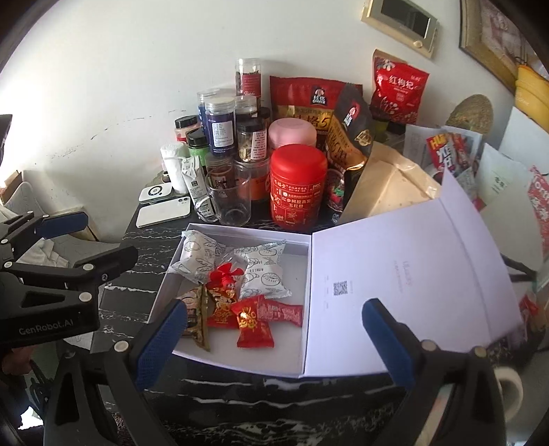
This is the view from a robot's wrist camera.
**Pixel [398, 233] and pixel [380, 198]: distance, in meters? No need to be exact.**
0.14 meters

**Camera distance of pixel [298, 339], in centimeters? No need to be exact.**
28 centimeters

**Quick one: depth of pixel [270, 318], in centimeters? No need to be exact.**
28 centimeters

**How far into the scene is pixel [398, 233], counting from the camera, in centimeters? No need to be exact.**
26 centimeters

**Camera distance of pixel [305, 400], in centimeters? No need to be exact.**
22 centimeters

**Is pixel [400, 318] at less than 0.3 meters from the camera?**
yep

